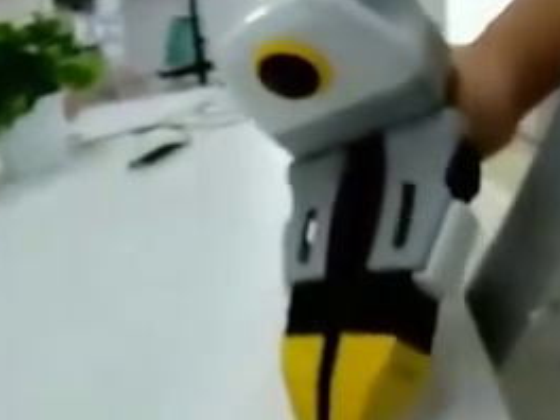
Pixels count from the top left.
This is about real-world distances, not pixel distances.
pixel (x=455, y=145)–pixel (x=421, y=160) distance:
1.3 centimetres
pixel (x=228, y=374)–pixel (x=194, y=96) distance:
136.0 centimetres
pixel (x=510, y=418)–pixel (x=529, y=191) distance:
13.1 centimetres
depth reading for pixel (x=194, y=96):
145.1 centimetres
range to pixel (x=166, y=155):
65.8 centimetres
